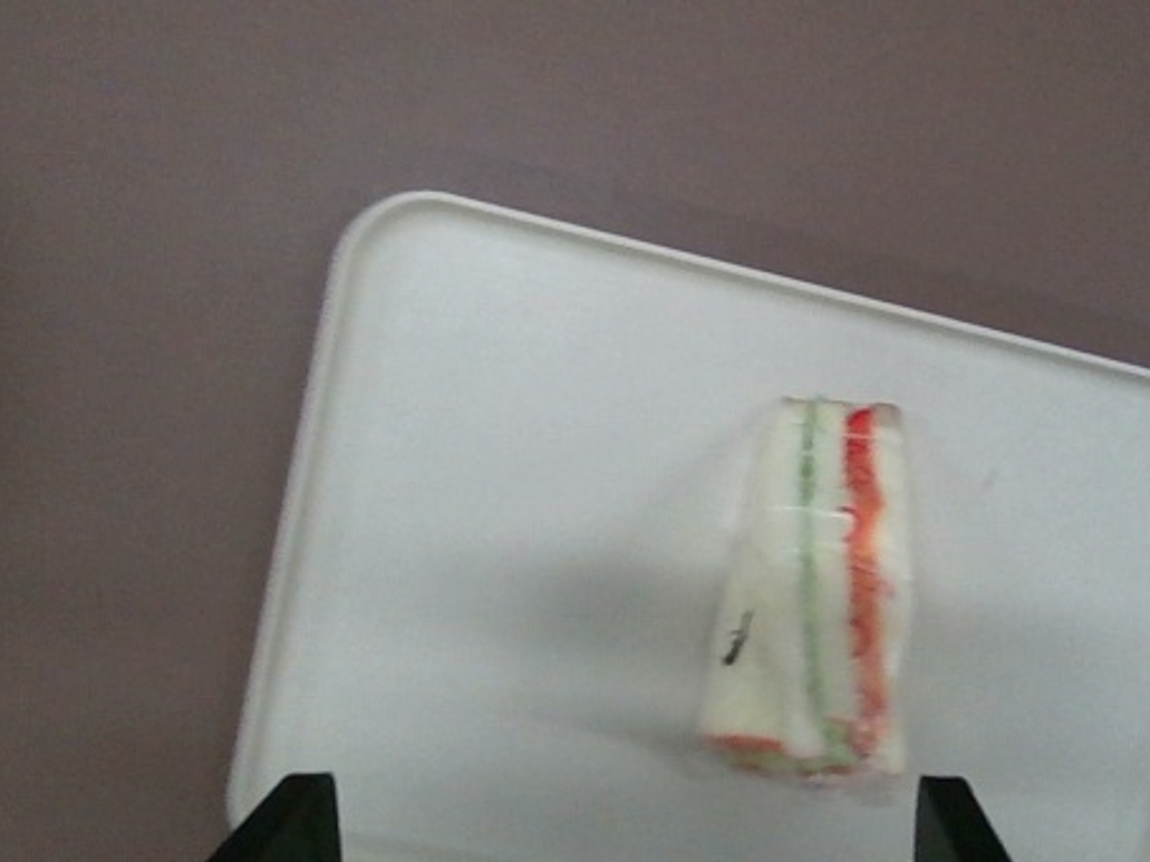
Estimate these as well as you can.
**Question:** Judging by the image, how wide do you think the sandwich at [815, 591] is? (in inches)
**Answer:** about 2.9 in

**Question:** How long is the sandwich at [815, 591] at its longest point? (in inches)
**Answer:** about 5.5 in

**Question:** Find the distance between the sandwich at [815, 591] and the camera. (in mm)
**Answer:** about 357 mm

